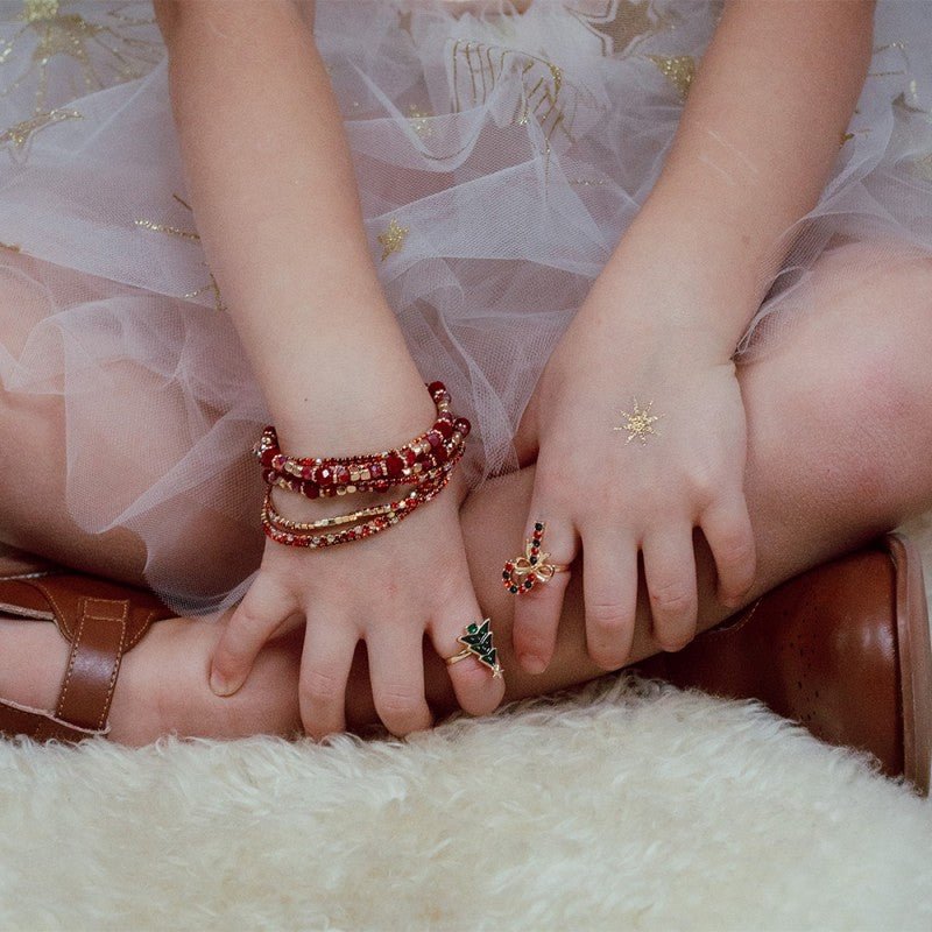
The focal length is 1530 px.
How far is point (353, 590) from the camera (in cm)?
39.5
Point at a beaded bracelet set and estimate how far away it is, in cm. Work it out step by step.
Location: (362, 475)
Edge pixels: (262, 515), (465, 440)
Span in pixels = sqrt((465 - 262)^2 + (515 - 440)^2) = 216 px
Actual span ≈ 5.5 cm
Depth = focal length * actual span / span in pixels = 1530 * 5.5 / 216 = 39.0 cm
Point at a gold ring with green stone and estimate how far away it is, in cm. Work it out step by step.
Location: (478, 647)
Edge pixels: (466, 626), (495, 677)
Span in pixels = sqrt((495 - 466)^2 + (677 - 626)^2) = 59 px
Actual span ≈ 1.5 cm
Depth = focal length * actual span / span in pixels = 1530 * 1.5 / 59 = 38.9 cm
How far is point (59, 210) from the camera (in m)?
0.46
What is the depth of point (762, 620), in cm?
42.6
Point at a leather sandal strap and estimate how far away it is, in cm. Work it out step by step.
Location: (93, 662)
Edge pixels: (79, 726), (107, 599)
Span in pixels = sqrt((107 - 79)^2 + (726 - 599)^2) = 130 px
Actual span ≈ 3.7 cm
Depth = focal length * actual span / span in pixels = 1530 * 3.7 / 130 = 43.5 cm
